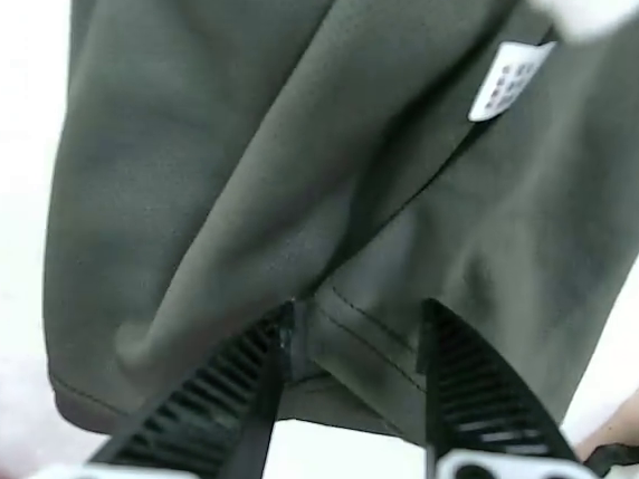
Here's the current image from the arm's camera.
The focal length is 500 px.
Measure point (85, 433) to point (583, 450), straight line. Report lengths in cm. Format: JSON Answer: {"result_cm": 18.4}
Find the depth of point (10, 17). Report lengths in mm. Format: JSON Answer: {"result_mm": 124}
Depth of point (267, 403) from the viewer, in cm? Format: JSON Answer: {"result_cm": 10.6}
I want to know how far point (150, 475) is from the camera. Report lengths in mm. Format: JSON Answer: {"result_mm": 73}
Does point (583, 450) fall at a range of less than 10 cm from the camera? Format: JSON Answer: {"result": false}
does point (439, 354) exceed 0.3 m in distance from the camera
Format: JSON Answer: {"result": false}
